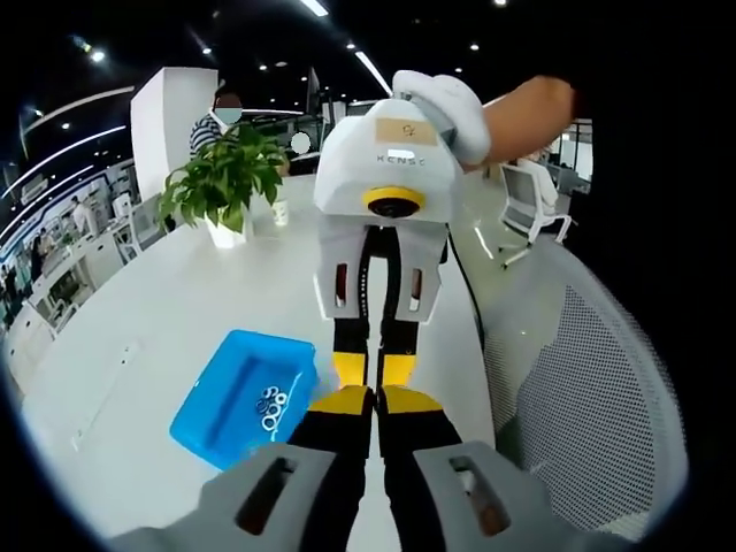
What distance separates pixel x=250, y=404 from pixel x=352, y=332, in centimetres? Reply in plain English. Pixel x=250, y=404 and pixel x=352, y=332 sit about 19.8 cm from each other.
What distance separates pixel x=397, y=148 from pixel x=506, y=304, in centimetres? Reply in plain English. Pixel x=397, y=148 and pixel x=506, y=304 sit about 30.3 cm from each other.
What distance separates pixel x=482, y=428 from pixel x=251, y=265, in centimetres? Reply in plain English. Pixel x=482, y=428 and pixel x=251, y=265 sit about 55.0 cm from each other.
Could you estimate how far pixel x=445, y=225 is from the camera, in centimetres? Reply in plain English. Measured from the camera, pixel x=445, y=225 is 14.6 cm away.
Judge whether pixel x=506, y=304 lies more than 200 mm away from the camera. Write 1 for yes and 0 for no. 1
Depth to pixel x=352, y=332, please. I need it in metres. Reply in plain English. Seen from the camera, pixel x=352, y=332 lies at a depth of 0.148 m.
